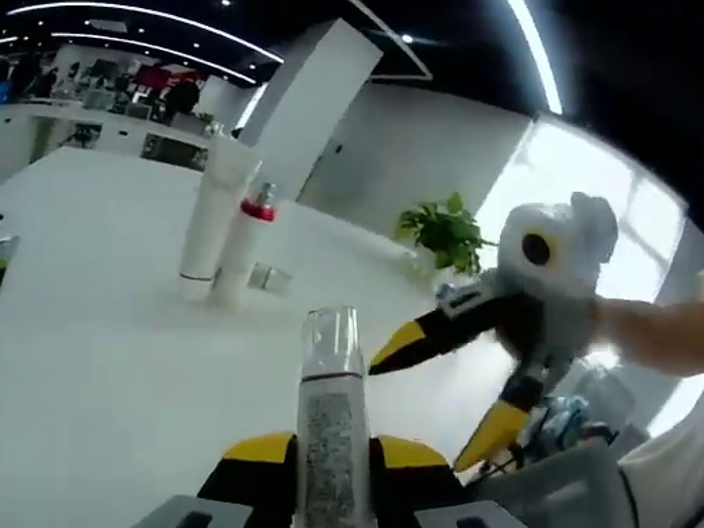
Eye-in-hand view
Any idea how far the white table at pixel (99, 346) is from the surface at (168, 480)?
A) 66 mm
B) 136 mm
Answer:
B
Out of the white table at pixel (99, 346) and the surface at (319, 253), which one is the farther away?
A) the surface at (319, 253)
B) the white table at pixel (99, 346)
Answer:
A
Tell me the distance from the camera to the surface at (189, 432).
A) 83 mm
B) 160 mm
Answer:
B
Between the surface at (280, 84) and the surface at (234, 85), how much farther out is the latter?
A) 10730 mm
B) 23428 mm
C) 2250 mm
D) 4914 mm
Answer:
C
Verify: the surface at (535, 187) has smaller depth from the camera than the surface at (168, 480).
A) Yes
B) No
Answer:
B
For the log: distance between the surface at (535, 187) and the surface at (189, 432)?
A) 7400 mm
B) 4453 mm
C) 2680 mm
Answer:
C
